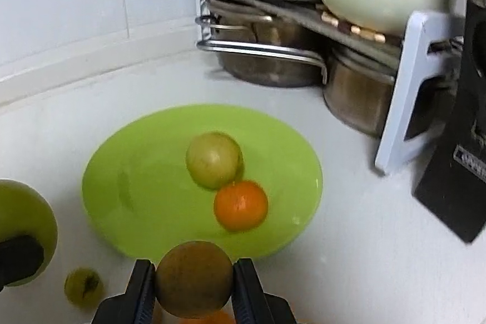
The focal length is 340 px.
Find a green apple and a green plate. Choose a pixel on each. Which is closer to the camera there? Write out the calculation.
Green apple: at (4, 221), depth ≈ 12.4 cm
Green plate: at (133, 177), depth ≈ 32.9 cm
Comparison: 12.4 < 32.9
Closer: green apple
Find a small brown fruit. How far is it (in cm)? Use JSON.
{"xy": [193, 279], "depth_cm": 10.5}
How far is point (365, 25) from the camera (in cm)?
27.0
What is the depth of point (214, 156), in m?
0.285
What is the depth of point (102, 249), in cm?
27.1
